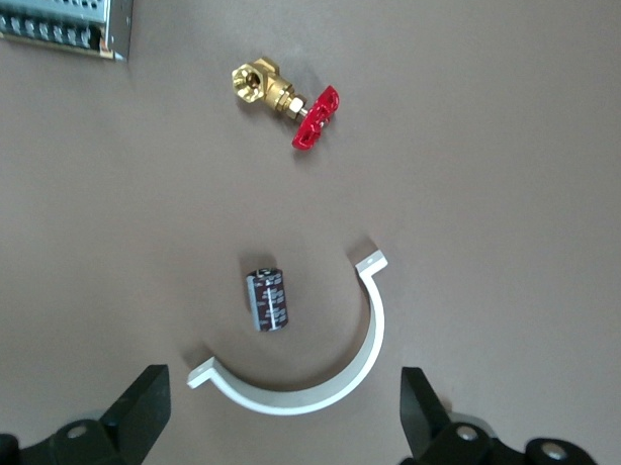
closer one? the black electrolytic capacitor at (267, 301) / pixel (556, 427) black electrolytic capacitor at (267, 301)
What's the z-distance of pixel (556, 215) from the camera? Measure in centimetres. 35.3
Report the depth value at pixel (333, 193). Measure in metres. 0.333
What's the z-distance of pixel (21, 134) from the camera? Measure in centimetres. 30.5
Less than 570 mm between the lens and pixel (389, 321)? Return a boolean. true
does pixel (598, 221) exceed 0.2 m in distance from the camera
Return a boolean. true
